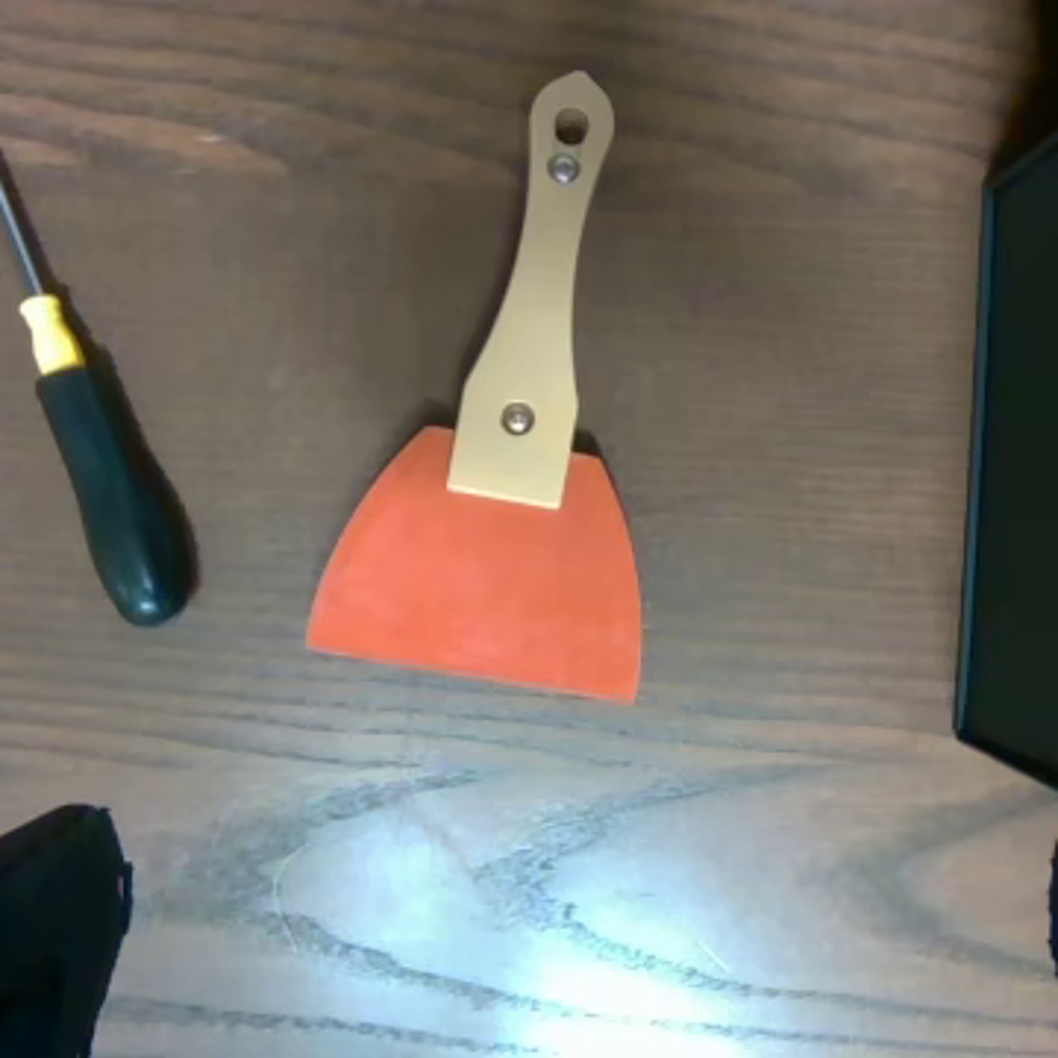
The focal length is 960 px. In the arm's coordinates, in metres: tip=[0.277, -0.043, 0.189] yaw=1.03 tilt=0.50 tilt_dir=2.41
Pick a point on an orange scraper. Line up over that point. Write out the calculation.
Orange scraper: pixel (480, 586)
Where the gripper would land: (524, 664)
Error right in the image: about -0.013 m
Error up in the image: about 0.023 m
Image right, in the arm's axes = (cos(yaw), sin(yaw)) = (cos(1.03), sin(1.03)) = (0.515, 0.857)
Image up, in the arm's axes = (-sin(yaw), cos(yaw)) = (-0.857, 0.515)
Move = error right * image right + error up * image up = -0.013 * (0.515, 0.857) + 0.023 * (-0.857, 0.515) = (-0.026, 0.001) m
Goal = tip + move = (0.277, -0.043) + (-0.026, 0.001) = (0.251, -0.042) m
Length of the move = sqrt((-0.026)^2 + 0.001^2) = 0.026 m
Lined up before moving (within 0.02 m)? 0.026 >= 0.02, so no
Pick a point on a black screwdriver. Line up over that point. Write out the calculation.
Black screwdriver: pixel (139, 545)
Where the gripper would land: (524, 664)
Error right in the image: about -0.108 m
Error up in the image: about 0.033 m
Image right, in the arm's axes = (cos(yaw), sin(yaw)) = (cos(1.03), sin(1.03)) = (0.515, 0.857)
Image up, in the arm's axes = (-sin(yaw), cos(yaw)) = (-0.857, 0.515)
Move = error right * image right + error up * image up = -0.108 * (0.515, 0.857) + 0.033 * (-0.857, 0.515) = (-0.084, -0.076) m
Goal = tip + move = (0.277, -0.043) + (-0.084, -0.076) = (0.193, -0.119) m
Length of the move = sqrt((-0.084)^2 + (-0.076)^2) = 0.113 m
Lined up before moving (within 0.02 m)? 0.113 >= 0.02, so no
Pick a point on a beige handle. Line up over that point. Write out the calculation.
Beige handle: pixel (518, 409)
Where the gripper would land: (524, 664)
Error right in the image: about -0.003 m
Error up in the image: about 0.074 m
Image right, in the arm's axes = (cos(yaw), sin(yaw)) = (cos(1.03), sin(1.03)) = (0.515, 0.857)
Image up, in the arm's axes = (-sin(yaw), cos(yaw)) = (-0.857, 0.515)
Move = error right * image right + error up * image up = -0.003 * (0.515, 0.857) + 0.074 * (-0.857, 0.515) = (-0.065, 0.036) m
Goal = tip + move = (0.277, -0.043) + (-0.065, 0.036) = (0.212, -0.007) m
Length of the move = sqrt((-0.065)^2 + 0.036^2) = 0.074 m
Lined up before moving (within 0.02 m)? 0.074 >= 0.02, so no
